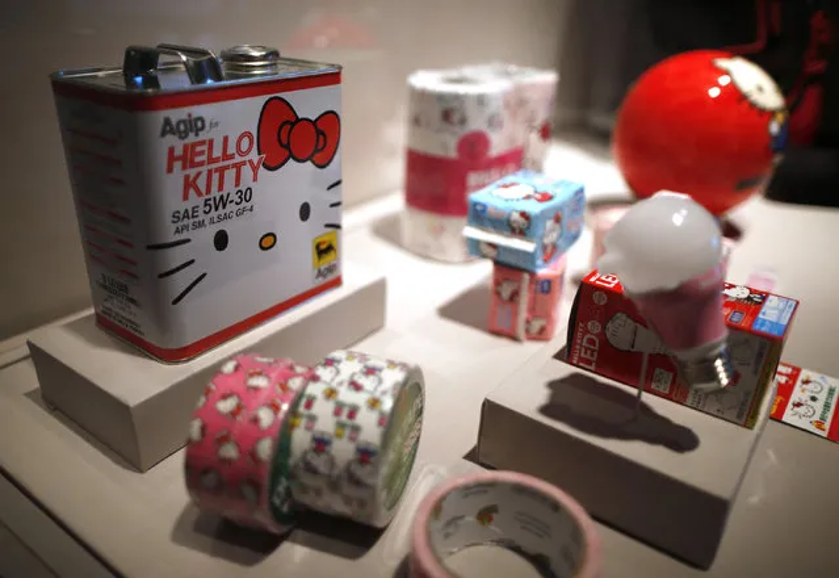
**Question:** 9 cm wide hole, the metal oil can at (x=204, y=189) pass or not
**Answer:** no

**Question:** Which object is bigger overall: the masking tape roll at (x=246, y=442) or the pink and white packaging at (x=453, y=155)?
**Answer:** pink and white packaging

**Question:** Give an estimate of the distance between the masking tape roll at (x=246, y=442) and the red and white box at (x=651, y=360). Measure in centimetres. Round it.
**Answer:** 30

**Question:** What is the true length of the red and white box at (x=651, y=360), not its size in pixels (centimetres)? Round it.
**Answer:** 15

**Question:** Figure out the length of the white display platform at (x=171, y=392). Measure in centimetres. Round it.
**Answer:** 27

